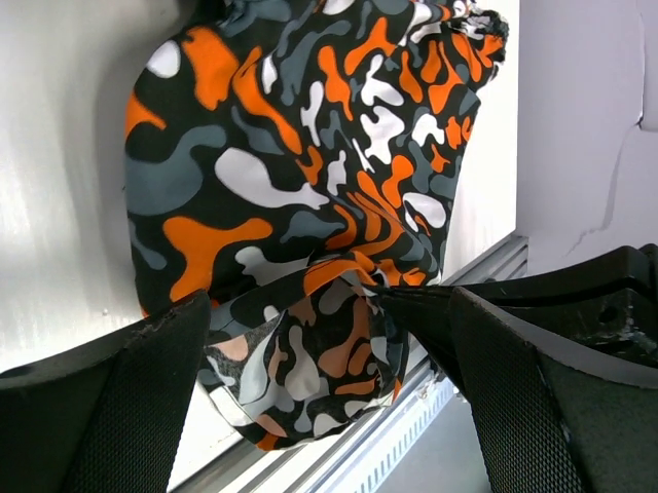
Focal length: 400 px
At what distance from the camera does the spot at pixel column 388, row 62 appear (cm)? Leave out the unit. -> 33.1
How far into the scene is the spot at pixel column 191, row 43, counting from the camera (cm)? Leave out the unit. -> 15.9
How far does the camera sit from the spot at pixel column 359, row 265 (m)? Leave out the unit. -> 0.204
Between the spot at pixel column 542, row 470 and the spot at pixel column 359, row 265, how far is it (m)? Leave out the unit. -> 0.129
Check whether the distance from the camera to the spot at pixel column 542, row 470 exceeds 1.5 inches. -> Yes
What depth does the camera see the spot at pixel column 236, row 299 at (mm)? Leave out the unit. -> 173
